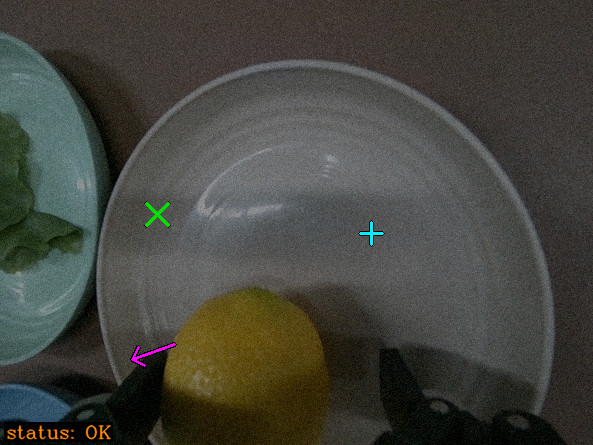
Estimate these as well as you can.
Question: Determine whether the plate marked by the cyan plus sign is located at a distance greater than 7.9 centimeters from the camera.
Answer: yes

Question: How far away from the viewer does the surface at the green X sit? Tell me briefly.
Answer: I'd estimate 18.8 centimeters.

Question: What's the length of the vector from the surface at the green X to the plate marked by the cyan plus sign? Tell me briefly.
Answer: Just about 11.1 centimeters.

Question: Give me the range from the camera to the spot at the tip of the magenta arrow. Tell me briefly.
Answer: It's 19.0 centimeters away.

